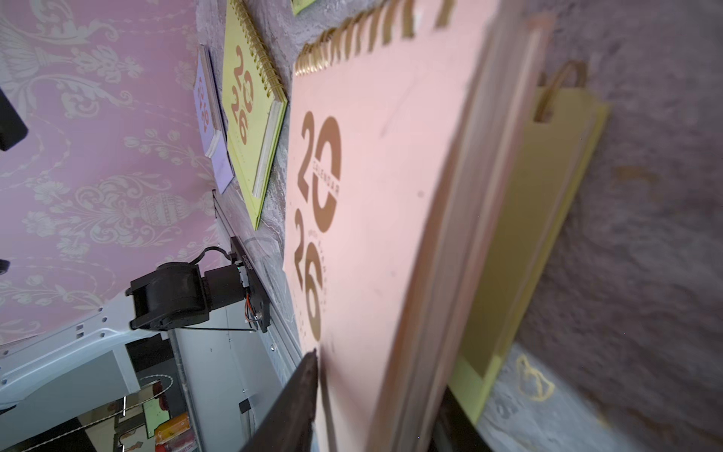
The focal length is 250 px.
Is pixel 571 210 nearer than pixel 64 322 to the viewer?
Yes

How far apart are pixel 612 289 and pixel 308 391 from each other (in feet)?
0.318

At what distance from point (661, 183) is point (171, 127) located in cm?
72.8

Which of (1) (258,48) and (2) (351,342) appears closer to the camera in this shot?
(2) (351,342)

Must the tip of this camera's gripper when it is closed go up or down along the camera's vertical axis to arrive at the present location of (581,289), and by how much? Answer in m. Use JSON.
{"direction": "up", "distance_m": 0.031}

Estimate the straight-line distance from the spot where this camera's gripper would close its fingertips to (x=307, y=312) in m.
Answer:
0.036

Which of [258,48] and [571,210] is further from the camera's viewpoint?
[258,48]

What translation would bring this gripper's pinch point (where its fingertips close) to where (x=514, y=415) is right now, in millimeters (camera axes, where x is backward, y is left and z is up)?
(-10, -63, -24)

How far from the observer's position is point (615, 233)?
73 mm

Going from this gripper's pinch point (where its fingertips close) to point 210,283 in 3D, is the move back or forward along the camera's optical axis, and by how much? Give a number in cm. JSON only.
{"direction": "forward", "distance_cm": 31.6}

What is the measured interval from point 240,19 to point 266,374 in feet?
1.691

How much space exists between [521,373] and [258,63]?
27.7 cm

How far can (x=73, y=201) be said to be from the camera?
51.5 cm

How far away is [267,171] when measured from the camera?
0.919ft

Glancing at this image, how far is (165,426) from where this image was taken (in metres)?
1.010

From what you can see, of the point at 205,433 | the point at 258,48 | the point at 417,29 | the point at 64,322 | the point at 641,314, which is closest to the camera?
the point at 417,29

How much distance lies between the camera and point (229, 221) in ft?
1.749

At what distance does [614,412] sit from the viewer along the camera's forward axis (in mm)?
79

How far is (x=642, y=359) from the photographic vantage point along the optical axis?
72mm

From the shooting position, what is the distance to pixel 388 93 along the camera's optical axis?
0.056 meters

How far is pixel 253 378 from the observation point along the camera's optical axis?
62.3 cm

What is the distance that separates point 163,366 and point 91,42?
2.913 feet

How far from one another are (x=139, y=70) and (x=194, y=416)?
3.761 ft

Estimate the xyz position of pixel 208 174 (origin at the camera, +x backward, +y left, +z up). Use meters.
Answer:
(-0.643, 0.389, 0.112)

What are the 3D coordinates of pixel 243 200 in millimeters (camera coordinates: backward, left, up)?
(-406, 188, 32)

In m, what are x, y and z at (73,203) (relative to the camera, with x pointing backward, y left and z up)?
(-0.517, 0.588, 0.034)

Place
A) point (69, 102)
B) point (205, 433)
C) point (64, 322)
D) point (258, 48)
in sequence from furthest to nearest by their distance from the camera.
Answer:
point (205, 433), point (64, 322), point (69, 102), point (258, 48)
